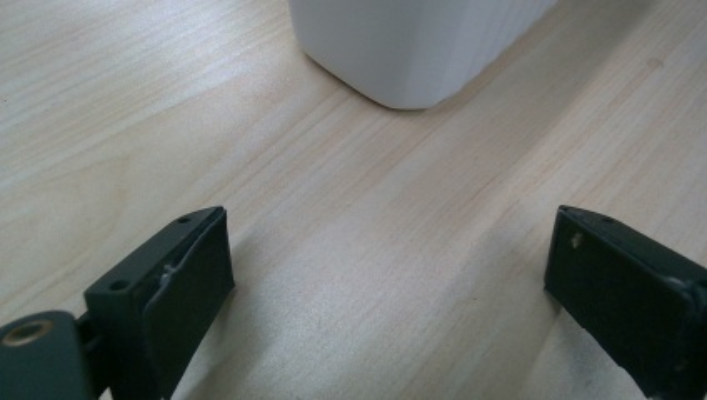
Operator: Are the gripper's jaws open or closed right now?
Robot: The gripper is open, with a wide gap between its two jaws.
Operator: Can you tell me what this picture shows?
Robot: Two dark gripper jaws are held over a light wood-grain surface, with the lower part of a smooth white object with rounded corners at the top.
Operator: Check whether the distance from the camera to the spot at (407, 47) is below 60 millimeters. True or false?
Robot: false
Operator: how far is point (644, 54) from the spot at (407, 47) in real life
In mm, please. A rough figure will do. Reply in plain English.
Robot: Straight line: 119 millimeters.
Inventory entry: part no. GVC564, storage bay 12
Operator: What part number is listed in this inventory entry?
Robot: GVC564
